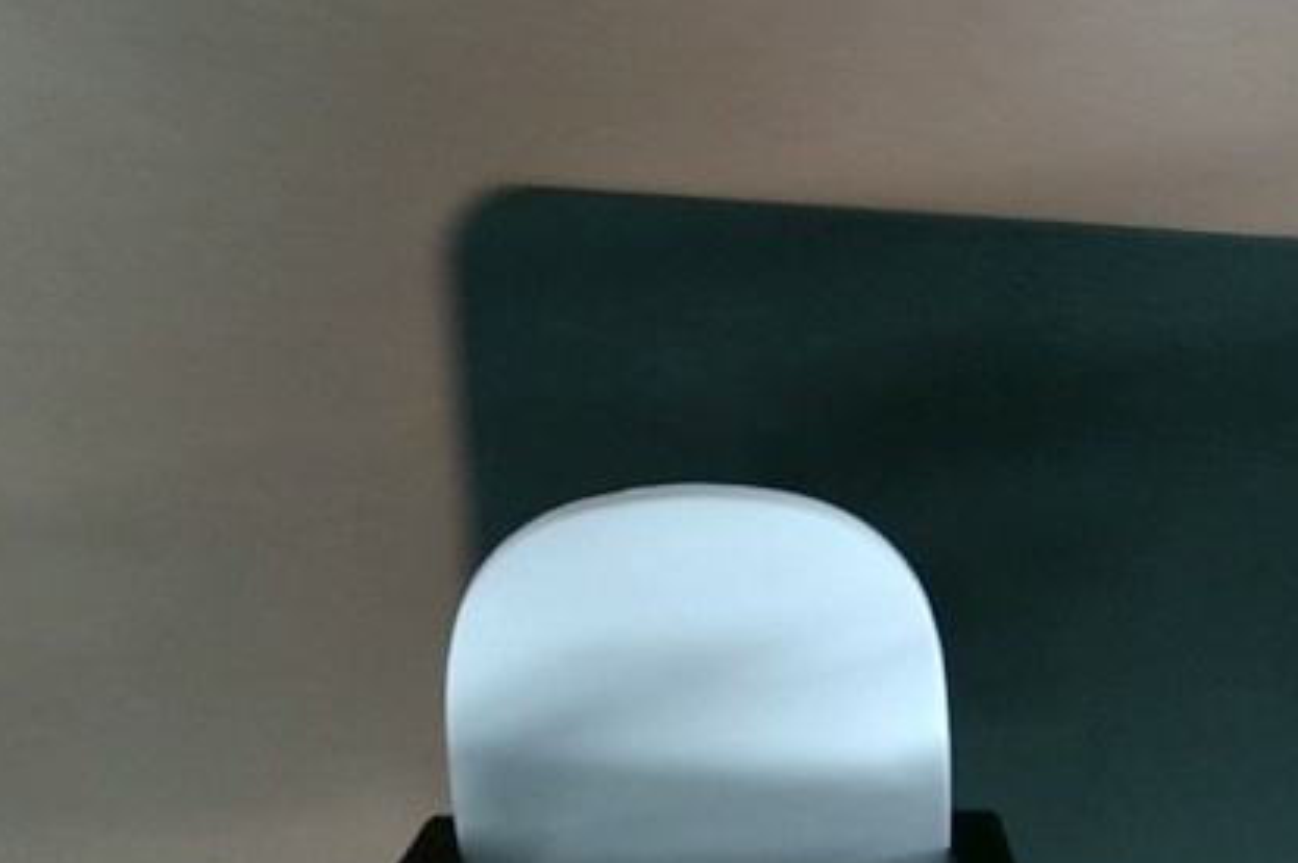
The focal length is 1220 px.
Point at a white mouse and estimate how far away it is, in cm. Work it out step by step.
Pixel: (702, 701)
Edge pixels: (455, 809), (949, 809)
Apparent span = 949 - 455 = 494 px
Actual span: about 5.9 cm
Distance from the camera = focal length * actual span / apparent span = 1220 * 5.9 / 494 = 14.6 cm
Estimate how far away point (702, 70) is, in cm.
16.0
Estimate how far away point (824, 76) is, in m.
0.160
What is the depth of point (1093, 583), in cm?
19.2
